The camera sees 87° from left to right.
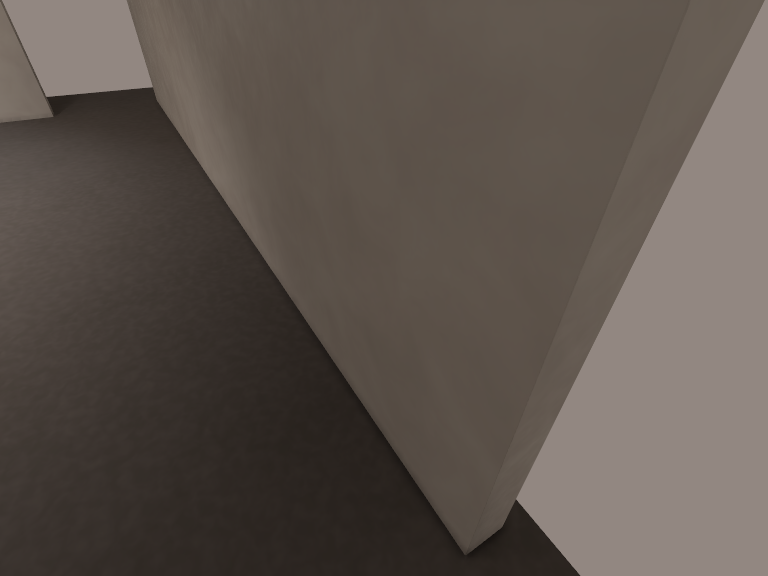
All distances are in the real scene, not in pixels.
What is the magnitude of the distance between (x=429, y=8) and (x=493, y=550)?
136.8 centimetres

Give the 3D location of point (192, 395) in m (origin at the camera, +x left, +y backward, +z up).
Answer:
(0.760, -1.605, -0.426)

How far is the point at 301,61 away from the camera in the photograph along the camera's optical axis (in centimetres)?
108.6

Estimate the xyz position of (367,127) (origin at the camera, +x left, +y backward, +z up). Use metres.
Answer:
(0.037, -0.901, 0.358)

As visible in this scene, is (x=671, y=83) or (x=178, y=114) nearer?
(x=671, y=83)

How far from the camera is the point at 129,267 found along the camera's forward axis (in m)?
2.258

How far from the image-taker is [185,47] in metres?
2.382

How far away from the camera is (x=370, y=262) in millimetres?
1112

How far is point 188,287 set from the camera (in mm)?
2133

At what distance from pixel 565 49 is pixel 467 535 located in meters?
1.173

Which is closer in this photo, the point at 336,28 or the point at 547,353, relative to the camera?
the point at 547,353

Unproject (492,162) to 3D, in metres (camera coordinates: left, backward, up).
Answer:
(-0.166, -0.618, 0.192)

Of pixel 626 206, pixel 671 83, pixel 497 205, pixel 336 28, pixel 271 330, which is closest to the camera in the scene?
pixel 671 83

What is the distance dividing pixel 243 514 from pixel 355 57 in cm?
131.8

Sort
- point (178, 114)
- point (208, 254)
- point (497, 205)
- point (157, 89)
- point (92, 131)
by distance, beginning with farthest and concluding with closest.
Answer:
point (157, 89) > point (92, 131) > point (178, 114) > point (208, 254) > point (497, 205)

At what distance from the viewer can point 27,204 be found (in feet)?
9.184

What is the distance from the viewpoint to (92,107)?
4.643m

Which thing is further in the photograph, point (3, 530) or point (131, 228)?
point (131, 228)

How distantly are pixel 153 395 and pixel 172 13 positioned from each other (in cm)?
222.6

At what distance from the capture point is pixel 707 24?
1.288 ft

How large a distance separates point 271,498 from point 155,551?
0.340 metres

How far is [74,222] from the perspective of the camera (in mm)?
2626

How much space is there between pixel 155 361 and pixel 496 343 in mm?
1559
